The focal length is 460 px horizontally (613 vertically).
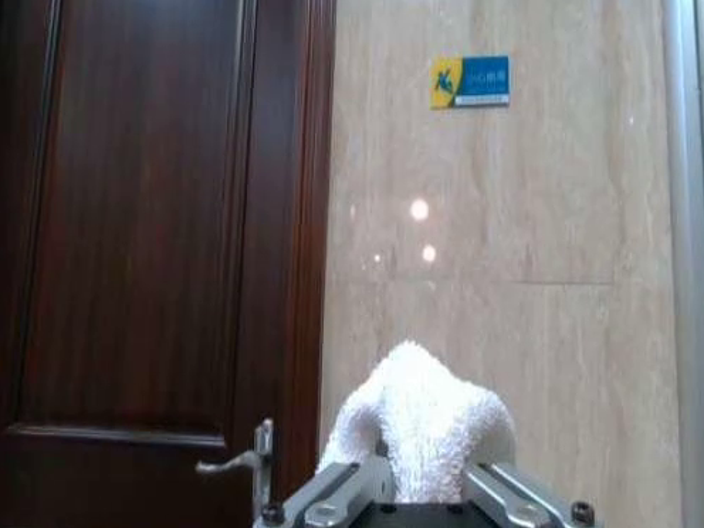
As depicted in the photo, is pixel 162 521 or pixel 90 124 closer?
pixel 162 521

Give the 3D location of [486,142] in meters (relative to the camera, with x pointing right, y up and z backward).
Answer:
(0.211, 0.142, -0.710)

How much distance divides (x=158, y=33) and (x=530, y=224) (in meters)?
0.793

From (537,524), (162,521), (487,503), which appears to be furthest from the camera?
(162,521)

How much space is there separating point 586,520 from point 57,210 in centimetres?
107.1

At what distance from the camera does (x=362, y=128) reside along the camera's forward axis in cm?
75.4

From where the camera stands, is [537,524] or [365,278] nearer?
[537,524]

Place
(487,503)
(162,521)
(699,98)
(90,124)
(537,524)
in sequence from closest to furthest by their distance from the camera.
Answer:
(537,524)
(487,503)
(699,98)
(162,521)
(90,124)

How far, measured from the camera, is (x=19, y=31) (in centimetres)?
104.2

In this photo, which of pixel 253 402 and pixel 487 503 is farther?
pixel 253 402

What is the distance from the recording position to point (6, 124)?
3.312 ft

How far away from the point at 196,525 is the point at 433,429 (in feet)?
2.516

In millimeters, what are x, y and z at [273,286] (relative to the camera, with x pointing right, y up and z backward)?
(-141, -31, -844)

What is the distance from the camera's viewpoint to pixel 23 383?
912 mm

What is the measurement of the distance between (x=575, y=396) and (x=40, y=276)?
99.3 centimetres

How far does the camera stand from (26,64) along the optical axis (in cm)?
102.5

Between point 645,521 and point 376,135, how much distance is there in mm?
581

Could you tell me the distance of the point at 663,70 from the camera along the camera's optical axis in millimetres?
676

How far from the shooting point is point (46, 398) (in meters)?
0.898

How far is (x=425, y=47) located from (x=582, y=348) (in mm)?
434

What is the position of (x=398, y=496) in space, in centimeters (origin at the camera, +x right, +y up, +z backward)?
(1.6, -6.2, -15.7)

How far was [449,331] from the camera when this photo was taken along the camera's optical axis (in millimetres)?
673

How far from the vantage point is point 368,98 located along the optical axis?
761 millimetres
